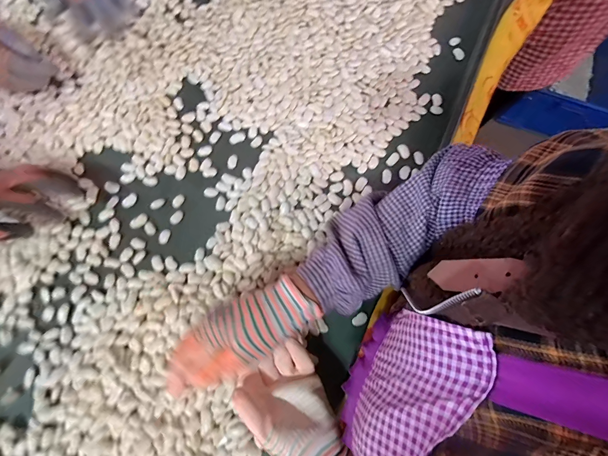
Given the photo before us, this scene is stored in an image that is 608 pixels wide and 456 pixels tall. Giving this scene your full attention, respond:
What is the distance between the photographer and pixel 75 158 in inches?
18.68

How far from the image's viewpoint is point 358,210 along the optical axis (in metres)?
0.327

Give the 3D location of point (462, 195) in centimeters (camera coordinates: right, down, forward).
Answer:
(14.2, -2.9, 27.4)

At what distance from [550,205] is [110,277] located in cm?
50.2

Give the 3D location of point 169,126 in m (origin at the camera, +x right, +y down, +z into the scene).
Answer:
(-0.215, -0.161, 0.488)

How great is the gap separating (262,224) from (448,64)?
0.415m

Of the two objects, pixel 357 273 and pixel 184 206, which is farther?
pixel 184 206

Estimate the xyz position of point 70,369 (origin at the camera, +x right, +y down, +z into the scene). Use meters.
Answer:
(-0.309, 0.187, 0.406)

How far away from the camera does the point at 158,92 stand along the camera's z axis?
0.501m

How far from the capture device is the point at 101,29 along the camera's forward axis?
20.01 inches

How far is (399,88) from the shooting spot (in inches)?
19.94

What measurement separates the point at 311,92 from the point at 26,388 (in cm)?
58.4

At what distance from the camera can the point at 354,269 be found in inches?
11.95

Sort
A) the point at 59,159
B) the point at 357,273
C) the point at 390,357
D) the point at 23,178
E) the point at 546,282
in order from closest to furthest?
the point at 546,282, the point at 390,357, the point at 357,273, the point at 23,178, the point at 59,159

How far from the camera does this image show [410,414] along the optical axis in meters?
0.212

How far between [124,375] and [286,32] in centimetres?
57.2

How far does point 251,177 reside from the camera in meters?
0.474

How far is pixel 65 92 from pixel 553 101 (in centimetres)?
156.0

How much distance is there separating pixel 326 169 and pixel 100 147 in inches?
14.06

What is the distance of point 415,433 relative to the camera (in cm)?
20.7

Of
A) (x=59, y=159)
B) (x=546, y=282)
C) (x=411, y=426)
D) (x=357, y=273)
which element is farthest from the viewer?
(x=59, y=159)

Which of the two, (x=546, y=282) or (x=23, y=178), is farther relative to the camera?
(x=23, y=178)

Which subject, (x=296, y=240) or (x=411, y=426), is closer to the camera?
(x=411, y=426)
